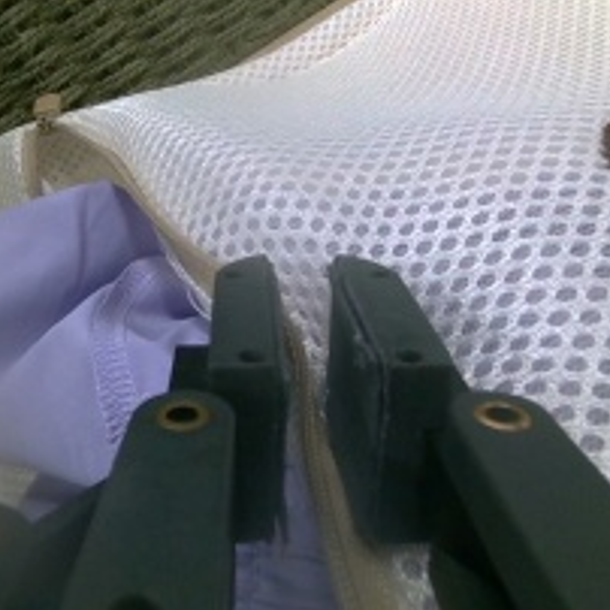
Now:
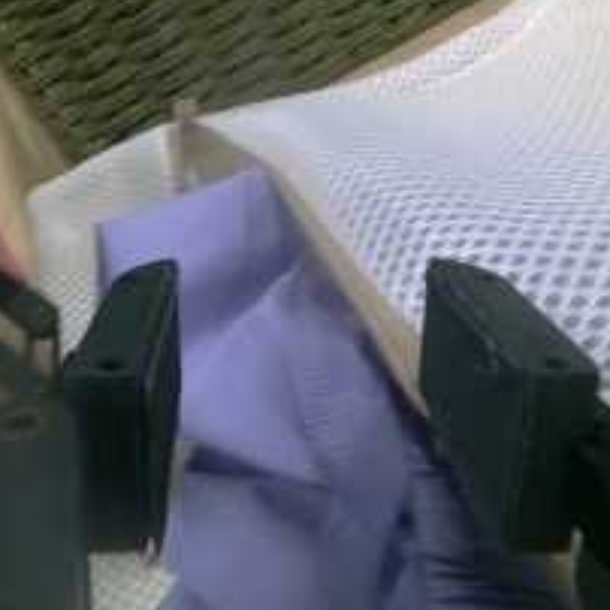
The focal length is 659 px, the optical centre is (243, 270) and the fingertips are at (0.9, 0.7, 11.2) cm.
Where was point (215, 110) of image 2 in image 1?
[79, 107]
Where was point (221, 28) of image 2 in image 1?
[86, 31]
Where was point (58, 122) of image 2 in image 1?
out of view
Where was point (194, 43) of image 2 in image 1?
[58, 49]
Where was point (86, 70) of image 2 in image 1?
out of view
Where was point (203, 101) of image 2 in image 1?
[70, 102]
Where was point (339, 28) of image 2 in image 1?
[212, 24]
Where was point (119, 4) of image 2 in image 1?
out of view
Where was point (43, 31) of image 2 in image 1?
out of view
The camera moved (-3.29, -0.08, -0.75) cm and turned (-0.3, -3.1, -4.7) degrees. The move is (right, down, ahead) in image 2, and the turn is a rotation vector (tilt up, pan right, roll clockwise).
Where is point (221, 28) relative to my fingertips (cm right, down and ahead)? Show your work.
Same point in image 1: (86, 31)
Lens distortion: small
With the camera's turn undone = (86, 31) rotated by (0.3, 3.1, 4.7) degrees = (143, 19)
Parallax in x = 143 − 221 = -78 px
Pixels from centre = 143 − 243 = -100 px
Depth = (focal length × move right − pixels from centre × move ahead) ÷ parallax = (659 × (-3.29) − (-100) × (-0.75)) ÷ (-78) = (-2168.11 − 75) ÷ (-78) = -2243.11 ÷ (-78) = 28.8 cm
Right of the camera = (x − centre x) × depth ÷ focal length = (221 − 243) × 28.8 ÷ 659 = -1.0 cm
Down from the camera = (y − centre y) × depth ÷ focal length = (28 − 270) × 28.8 ÷ 659 = -10.6 cm
From the fingertips = (right, down, depth) − fingertips = (-1.0, -10.6, 28.8) − (0.9, 0.7, 11.2) = (-1.9, -11.3, 17.6) cm
Would closing now pinch that exact spot? no
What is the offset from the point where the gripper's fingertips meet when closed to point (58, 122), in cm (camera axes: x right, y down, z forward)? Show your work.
Same point in image 1: out of view, so can't triangulate
Depth ≈ 27.6 cm
Right of the camera = (x − centre x) × depth ÷ focal length = (58 − 243) × 27.6 ÷ 659 = -7.7 cm
Down from the camera = (y − centre y) × depth ÷ focal length = (122 − 270) × 27.6 ÷ 659 = -6.2 cm
From the fingertips = (right, down, depth) − fingertips = (-7.7, -6.2, 27.6) − (0.9, 0.7, 11.2) = (-8.6, -6.9, 16.4) cm
Would closing now pinch that exact spot? no
